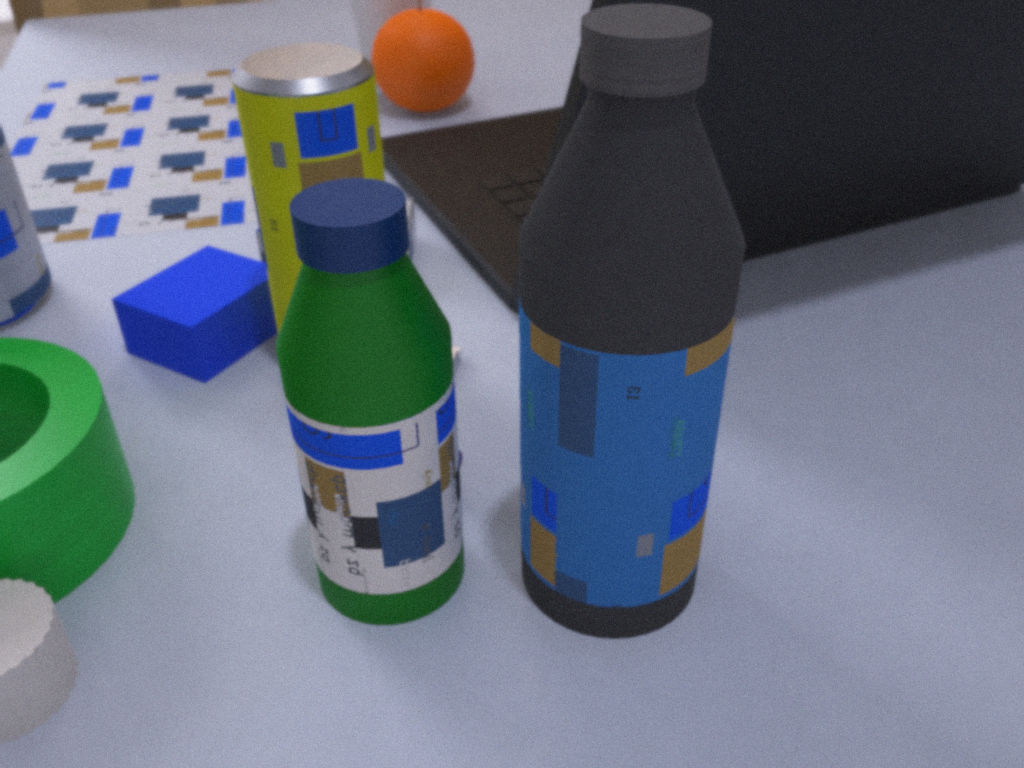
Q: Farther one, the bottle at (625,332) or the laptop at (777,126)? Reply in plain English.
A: Of the bottle at (625,332) and the laptop at (777,126), the one with the larger depth is the laptop.
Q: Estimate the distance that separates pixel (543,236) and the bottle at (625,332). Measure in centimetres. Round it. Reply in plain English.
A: The real-world distance between pixel (543,236) and the bottle at (625,332) is approximately 3 centimetres.
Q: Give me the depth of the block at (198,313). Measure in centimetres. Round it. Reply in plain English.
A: Along the camera's viewing axis, the block at (198,313) is 41 centimetres out.
